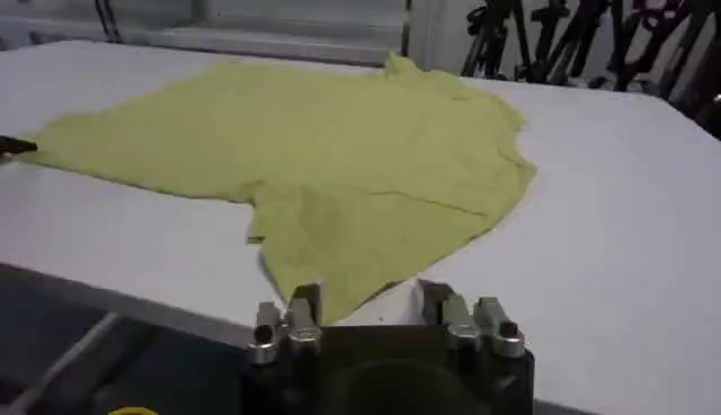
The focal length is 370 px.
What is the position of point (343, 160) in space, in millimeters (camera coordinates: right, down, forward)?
(-22, -55, 383)

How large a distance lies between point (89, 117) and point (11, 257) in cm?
26.9

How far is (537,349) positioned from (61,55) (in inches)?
37.00

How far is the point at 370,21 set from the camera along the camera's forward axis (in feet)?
4.62

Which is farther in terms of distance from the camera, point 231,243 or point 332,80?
point 332,80

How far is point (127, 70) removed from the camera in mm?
649

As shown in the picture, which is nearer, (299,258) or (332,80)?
(299,258)

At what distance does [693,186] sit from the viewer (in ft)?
1.20

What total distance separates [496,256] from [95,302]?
10.86 inches

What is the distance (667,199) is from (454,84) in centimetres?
35.9

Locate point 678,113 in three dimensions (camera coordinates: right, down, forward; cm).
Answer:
(46.2, -14.9, 54.3)

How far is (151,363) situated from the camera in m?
1.00

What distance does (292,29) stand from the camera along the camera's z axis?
4.413 ft

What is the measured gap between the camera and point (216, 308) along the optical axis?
22.2 centimetres

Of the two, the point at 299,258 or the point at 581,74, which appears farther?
the point at 581,74

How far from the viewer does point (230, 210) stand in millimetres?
309

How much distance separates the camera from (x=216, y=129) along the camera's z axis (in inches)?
17.33
